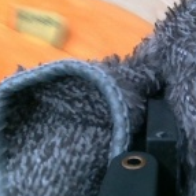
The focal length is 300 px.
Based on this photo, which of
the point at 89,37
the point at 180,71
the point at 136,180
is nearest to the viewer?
the point at 136,180

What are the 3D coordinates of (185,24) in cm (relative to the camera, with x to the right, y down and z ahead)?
(2.7, -2.3, 8.7)

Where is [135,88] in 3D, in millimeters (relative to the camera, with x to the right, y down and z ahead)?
(11, -3, 91)

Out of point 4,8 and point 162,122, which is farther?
point 4,8

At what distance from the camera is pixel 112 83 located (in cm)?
8.7

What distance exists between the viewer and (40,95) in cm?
9.5

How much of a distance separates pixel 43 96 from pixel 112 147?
2.7 centimetres

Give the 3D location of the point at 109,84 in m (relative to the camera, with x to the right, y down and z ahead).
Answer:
(0.003, -0.004, 0.087)

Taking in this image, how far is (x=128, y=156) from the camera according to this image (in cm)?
7.1

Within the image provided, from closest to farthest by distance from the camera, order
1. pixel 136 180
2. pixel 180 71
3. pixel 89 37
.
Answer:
pixel 136 180, pixel 180 71, pixel 89 37

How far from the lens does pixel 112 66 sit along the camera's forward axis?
0.095 meters

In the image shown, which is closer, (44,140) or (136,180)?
(136,180)

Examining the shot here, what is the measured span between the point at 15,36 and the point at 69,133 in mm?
62

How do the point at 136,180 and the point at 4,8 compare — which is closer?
the point at 136,180

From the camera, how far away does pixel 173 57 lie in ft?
0.288

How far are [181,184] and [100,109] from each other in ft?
0.106

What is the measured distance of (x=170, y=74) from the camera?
0.087 metres

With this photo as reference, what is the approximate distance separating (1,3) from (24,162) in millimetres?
80

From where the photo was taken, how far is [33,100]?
3.77 inches

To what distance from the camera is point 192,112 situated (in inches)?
3.09

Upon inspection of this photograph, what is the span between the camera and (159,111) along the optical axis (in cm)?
8.4
